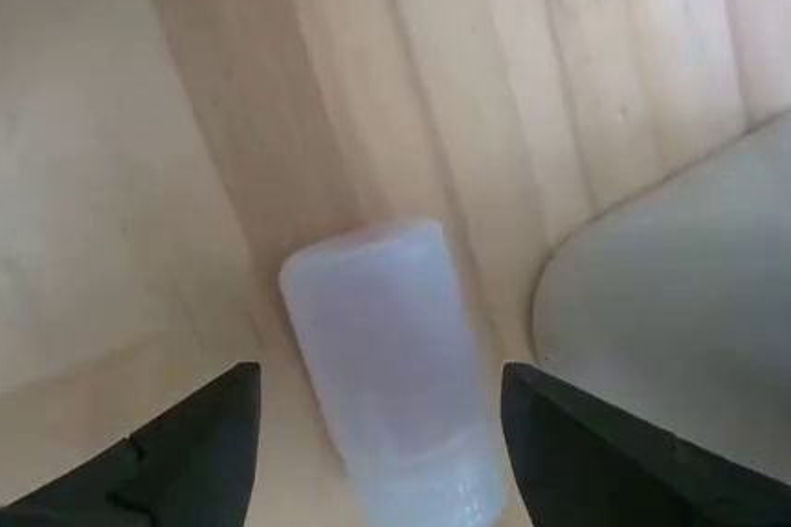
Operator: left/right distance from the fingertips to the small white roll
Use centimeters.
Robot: 0.1 left
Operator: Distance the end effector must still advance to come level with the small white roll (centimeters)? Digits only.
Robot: 1.0
